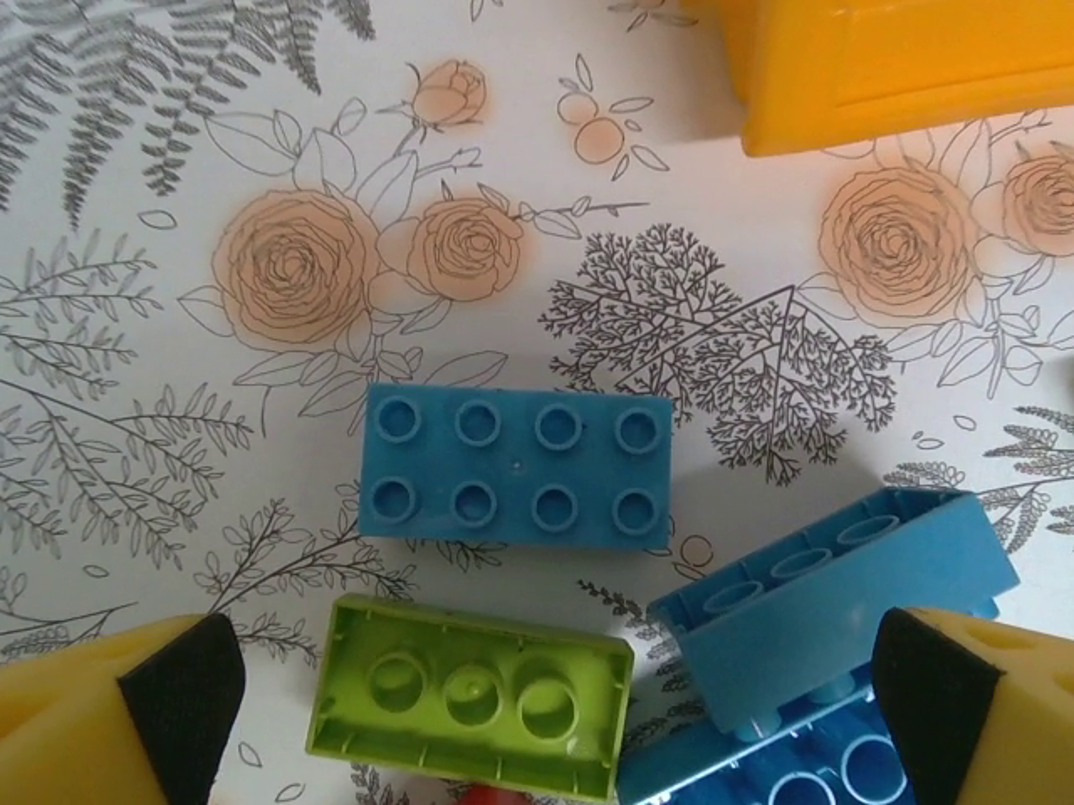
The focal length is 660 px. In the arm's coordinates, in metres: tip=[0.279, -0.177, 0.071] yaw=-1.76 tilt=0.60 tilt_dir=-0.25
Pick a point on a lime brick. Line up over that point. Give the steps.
Lime brick: at (475, 696)
Going straight down, the gripper lands at: (544, 589)
Offset right in the picture ~ -0.015 m
Offset up in the picture ~ -0.021 m
Picture right, in the arm's axes = (cos(yaw), sin(yaw)) = (cos(-1.76), sin(-1.76)) = (-0.188, -0.982)
Picture up, in the arm's axes = (-sin(yaw), cos(yaw)) = (0.982, -0.188)
Move = offset right * picture right + offset up * picture up = -0.015 * (-0.188, -0.982) + (-0.021) * (0.982, -0.188) = (-0.018, 0.019) m
New position = tip + move = (0.279, -0.177) + (-0.018, 0.019) = (0.261, -0.158) m
Distance to move = sqrt((-0.018)**2 + 0.019**2) = 0.026 m
Lined up already (within 0.02 m)? 0.026 >= 0.02, so no
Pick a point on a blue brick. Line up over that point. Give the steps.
Blue brick: at (516, 462)
Going straight down, the gripper lands at: (544, 589)
Offset right in the picture ~ -0.006 m
Offset up in the picture ~ 0.027 m
Picture right, in the arm's axes = (cos(yaw), sin(yaw)) = (cos(-1.76), sin(-1.76)) = (-0.188, -0.982)
Picture up, in the arm's axes = (-sin(yaw), cos(yaw)) = (0.982, -0.188)
Move = offset right * picture right + offset up * picture up = -0.006 * (-0.188, -0.982) + 0.027 * (0.982, -0.188) = (0.028, 0.001) m
New position = tip + move = (0.279, -0.177) + (0.028, 0.001) = (0.307, -0.176) m
Distance to move = sqrt(0.028**2 + 0.001**2) = 0.028 m
Lined up already (within 0.02 m)? 0.028 >= 0.02, so no
